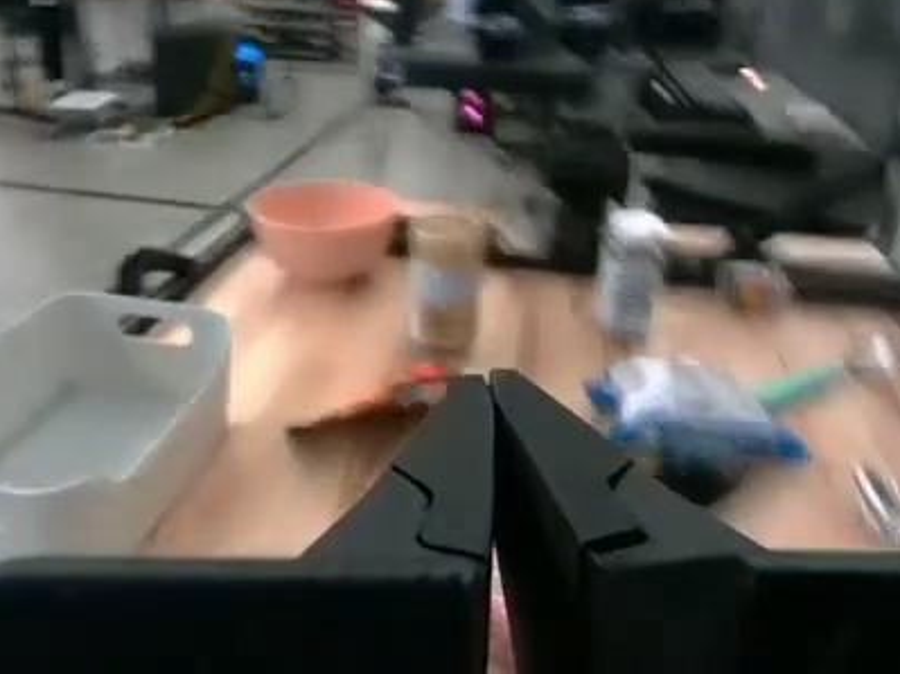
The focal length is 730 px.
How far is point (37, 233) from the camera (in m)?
3.068
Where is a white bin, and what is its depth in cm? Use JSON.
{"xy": [32, 460], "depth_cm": 47.0}
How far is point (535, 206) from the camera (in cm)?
87.7
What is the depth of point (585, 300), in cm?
72.2
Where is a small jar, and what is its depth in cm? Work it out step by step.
Location: (447, 235)
Endpoints: (443, 350), (449, 215)
Span in pixels = √((449 − 443)² + (350 − 215)²) = 135 px
Actual span ≈ 11.0 cm
Depth = focal length × actual span / span in pixels = 730 × 11.0 / 135 = 59.5 cm
